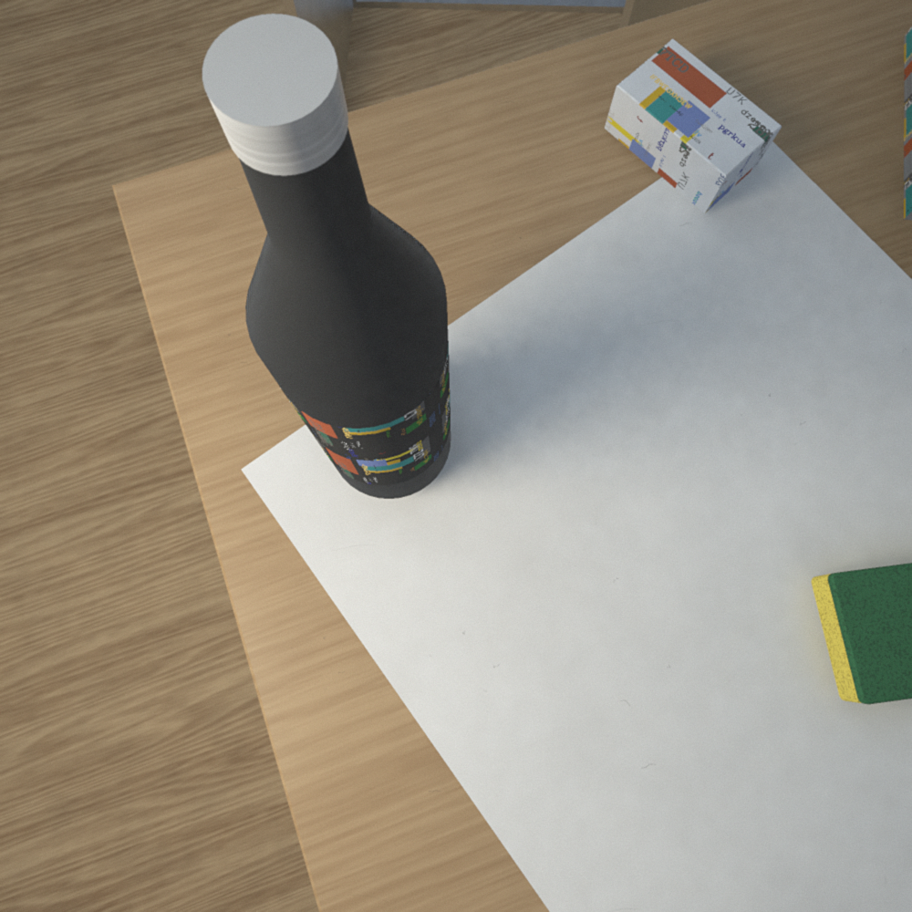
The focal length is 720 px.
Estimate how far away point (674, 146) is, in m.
0.468
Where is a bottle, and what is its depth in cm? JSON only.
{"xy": [333, 264], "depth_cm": 21.4}
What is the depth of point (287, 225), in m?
0.195
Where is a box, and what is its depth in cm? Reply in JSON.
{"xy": [689, 125], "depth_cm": 46.1}
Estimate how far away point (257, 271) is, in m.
0.244
